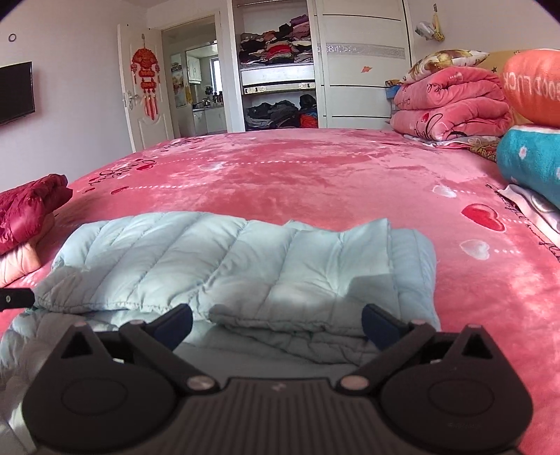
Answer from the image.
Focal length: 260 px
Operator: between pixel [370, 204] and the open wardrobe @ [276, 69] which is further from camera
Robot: the open wardrobe @ [276, 69]
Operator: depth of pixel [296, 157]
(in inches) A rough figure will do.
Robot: 25in
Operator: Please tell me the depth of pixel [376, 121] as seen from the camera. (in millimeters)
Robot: 2025mm
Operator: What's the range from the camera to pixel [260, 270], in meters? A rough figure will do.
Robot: 0.19m
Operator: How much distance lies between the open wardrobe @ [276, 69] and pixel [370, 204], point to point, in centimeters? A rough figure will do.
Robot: 219cm
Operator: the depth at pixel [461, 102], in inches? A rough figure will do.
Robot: 27in
